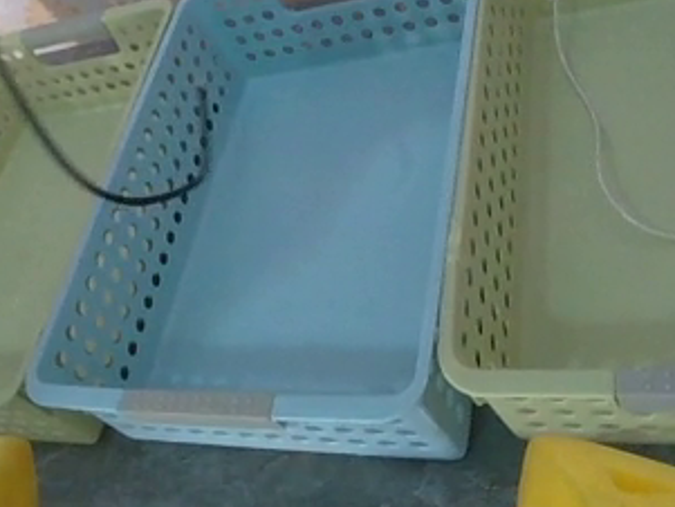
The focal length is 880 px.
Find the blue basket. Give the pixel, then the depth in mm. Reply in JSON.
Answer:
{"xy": [335, 220], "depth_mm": 515}

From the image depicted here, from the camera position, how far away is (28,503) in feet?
0.307

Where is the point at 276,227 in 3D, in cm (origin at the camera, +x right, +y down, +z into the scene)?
(-3.7, -1.6, 53.0)

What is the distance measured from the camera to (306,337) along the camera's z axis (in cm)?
48.0

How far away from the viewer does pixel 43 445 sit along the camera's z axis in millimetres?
516

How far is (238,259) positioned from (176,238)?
0.043 metres

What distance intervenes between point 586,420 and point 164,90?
316 millimetres

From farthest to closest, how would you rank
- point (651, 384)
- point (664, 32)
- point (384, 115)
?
point (384, 115) → point (664, 32) → point (651, 384)

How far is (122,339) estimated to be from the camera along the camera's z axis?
19.28 inches

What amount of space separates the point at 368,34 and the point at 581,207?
0.624 ft

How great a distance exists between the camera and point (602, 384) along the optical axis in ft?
1.044

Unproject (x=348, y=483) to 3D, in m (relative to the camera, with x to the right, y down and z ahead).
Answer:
(0.004, 0.107, 0.430)

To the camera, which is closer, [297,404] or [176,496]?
[297,404]

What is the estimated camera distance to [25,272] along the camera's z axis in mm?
602

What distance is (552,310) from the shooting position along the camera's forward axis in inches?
16.97

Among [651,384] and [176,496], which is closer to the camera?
[651,384]

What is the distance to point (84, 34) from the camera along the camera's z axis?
2.001 feet

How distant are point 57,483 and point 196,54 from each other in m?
0.277
